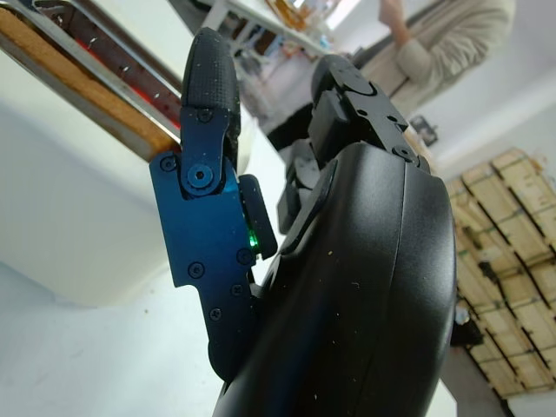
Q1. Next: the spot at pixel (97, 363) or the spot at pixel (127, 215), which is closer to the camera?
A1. The spot at pixel (127, 215).

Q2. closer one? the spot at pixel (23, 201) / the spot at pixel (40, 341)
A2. The spot at pixel (23, 201).

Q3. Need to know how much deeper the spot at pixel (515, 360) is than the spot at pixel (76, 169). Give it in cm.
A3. About 251.3 cm.

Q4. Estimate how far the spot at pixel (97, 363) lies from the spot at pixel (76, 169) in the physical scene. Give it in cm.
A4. About 16.4 cm.

